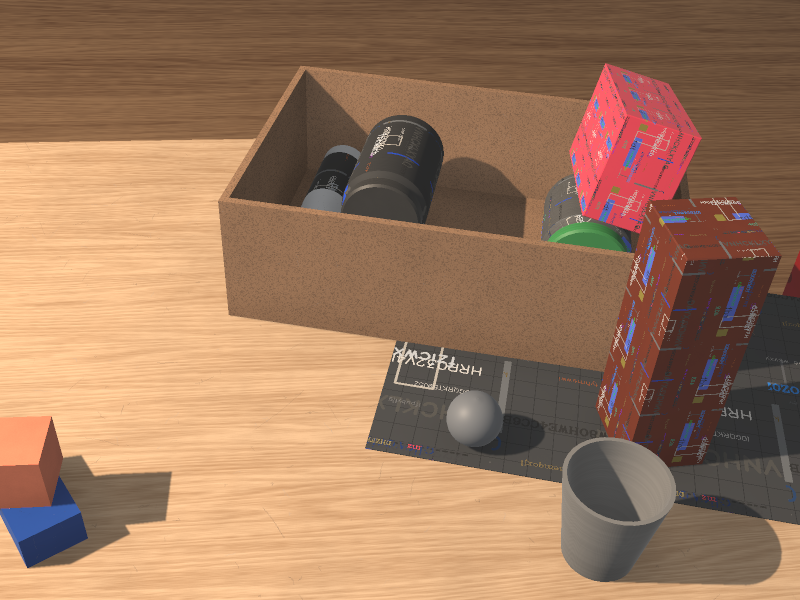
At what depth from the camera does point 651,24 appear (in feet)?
10.923

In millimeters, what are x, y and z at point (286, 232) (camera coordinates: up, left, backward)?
(55, 92, -745)

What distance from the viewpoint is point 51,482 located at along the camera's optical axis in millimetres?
613

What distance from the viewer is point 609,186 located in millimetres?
742

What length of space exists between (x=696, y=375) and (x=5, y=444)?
466 mm

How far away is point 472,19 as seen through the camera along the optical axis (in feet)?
10.788

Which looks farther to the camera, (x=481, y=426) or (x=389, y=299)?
(x=389, y=299)

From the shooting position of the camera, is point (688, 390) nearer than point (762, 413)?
Yes

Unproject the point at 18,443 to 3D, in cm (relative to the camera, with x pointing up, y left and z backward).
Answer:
(-9.3, 24.8, -59.7)

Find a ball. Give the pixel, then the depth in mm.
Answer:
[474,418], 678 mm

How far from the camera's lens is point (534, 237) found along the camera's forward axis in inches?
36.35

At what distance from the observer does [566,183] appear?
866 millimetres

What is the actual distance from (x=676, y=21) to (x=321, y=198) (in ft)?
9.403

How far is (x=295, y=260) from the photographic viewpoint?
0.762m

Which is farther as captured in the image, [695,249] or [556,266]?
[556,266]

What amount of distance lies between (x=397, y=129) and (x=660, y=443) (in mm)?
383

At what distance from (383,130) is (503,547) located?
1.380 feet

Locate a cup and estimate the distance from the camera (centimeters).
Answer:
(614, 494), 63.8 centimeters

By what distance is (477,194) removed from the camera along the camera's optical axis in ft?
3.218
